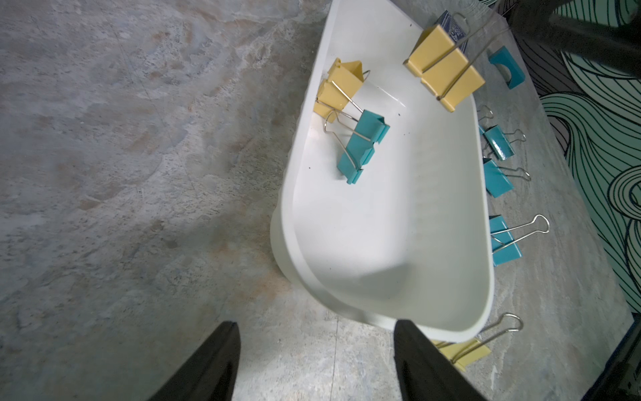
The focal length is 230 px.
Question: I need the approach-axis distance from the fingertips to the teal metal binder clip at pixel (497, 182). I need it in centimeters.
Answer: 23.1 cm

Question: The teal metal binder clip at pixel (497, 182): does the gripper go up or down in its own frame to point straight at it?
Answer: Down

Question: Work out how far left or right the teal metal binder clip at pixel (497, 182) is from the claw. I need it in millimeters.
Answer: Right by 254 mm

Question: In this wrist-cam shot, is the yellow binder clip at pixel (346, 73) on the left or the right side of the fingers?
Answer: Right

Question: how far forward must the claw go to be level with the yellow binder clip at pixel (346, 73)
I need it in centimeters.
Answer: 15.3 cm

